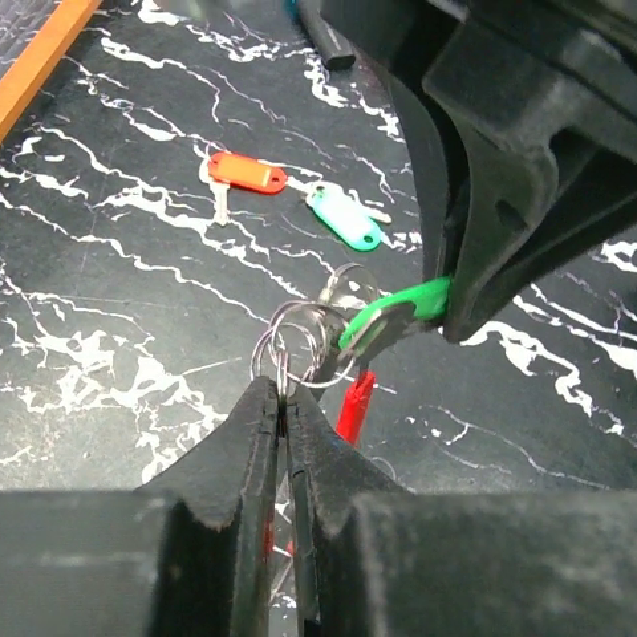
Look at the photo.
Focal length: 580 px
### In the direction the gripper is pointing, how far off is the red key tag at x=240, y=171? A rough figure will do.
Around 8 in to go.

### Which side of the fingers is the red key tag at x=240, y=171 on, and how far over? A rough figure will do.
Probably 1 in left.

